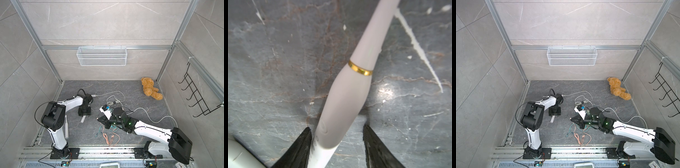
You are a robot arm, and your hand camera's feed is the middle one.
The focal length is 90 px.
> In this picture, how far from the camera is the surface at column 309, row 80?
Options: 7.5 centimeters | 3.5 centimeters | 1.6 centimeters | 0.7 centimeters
7.5 centimeters
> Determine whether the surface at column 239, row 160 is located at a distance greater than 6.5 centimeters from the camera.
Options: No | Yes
Yes
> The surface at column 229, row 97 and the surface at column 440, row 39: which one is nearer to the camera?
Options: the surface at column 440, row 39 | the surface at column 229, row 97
the surface at column 440, row 39
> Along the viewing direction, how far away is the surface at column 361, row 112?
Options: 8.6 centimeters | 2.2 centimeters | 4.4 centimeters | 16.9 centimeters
8.6 centimeters
